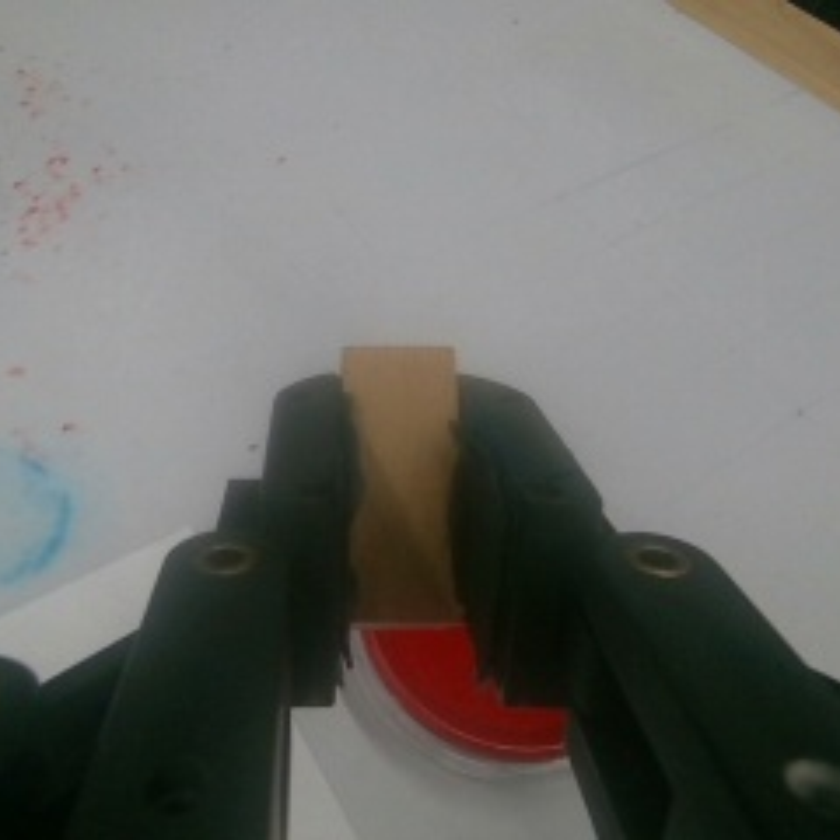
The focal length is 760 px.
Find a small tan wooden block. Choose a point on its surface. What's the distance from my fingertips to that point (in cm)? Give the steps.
Where the fingertips would meet: at (394, 478), depth ≈ 11.2 cm
Small tan wooden block: at (400, 383), depth ≈ 10.3 cm
Ahead = object depth − fingertip depth = 10.3 − 11.2 = -0.9 cm
Right of the fingertips ≈ 0.0 cm
Down from the fingertips ≈ -1.4 cm
Straight-line distance = √(ahead² + right² + down²) = √((-0.9)² + 0.0² + (-1.4)²) = 1.7 cm
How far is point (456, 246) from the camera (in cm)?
28.3
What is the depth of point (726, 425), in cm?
24.3
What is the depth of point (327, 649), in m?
0.081
